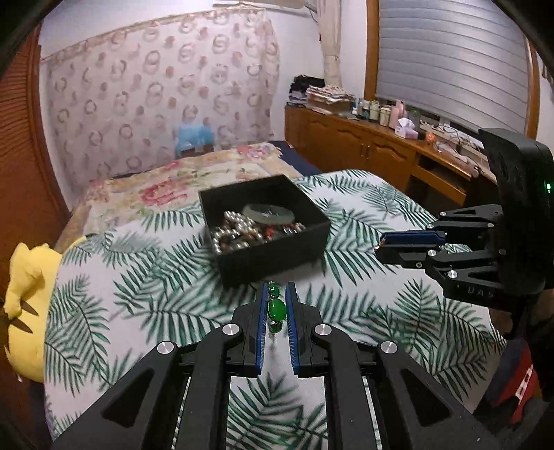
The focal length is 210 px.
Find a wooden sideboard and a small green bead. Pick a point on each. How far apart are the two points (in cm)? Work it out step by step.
Wooden sideboard: pixel (333, 143), depth: about 159.8 cm
Small green bead: pixel (276, 306), depth: about 11.8 cm
Gap across the image: about 93.1 cm
Depth gap = 159.8 - 11.8 = 148.0 cm
Distance = sqrt(gap across the image^2 + depth gap^2) = sqrt(93.1^2 + 148.0^2) = 174.8 cm
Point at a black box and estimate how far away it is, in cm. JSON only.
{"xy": [252, 263], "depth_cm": 21.1}
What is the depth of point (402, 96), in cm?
126.4
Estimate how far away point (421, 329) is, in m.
0.181
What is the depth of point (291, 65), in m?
1.697
